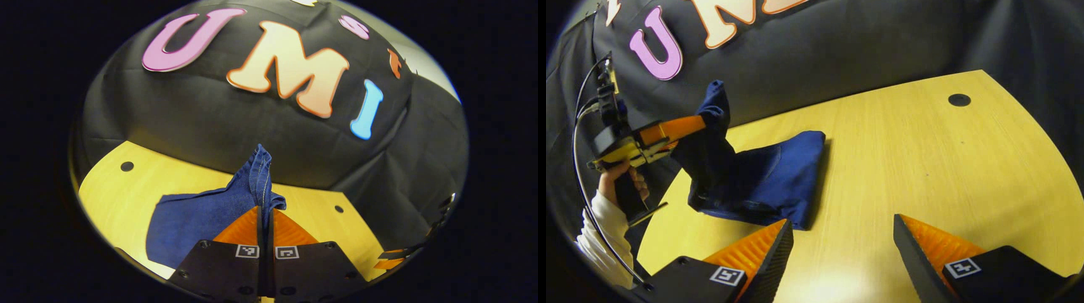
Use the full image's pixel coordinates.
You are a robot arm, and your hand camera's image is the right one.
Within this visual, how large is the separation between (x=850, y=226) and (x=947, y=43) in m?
0.563

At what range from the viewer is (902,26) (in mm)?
387

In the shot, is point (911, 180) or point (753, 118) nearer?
point (911, 180)

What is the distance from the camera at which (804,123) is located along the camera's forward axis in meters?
0.600

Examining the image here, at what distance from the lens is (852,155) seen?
430 millimetres

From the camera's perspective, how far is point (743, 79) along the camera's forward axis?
59.6 cm

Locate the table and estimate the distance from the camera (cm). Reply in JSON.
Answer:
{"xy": [942, 168], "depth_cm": 30.5}

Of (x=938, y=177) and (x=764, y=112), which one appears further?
(x=764, y=112)

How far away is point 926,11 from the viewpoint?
33.3 centimetres

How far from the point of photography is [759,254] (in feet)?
0.339

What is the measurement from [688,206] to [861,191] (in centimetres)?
55.0

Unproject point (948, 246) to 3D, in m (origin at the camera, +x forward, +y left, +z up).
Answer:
(0.087, -0.073, -0.066)

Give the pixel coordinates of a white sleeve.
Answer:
(613, 230)

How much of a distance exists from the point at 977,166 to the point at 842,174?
260mm

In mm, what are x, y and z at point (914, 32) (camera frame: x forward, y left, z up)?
(392, -247, 344)

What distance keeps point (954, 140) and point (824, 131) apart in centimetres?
31.9

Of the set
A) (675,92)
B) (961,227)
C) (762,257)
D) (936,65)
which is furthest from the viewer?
(675,92)

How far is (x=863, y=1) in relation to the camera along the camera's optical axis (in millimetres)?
353

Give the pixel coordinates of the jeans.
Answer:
(764, 180)

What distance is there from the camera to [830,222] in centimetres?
33.1
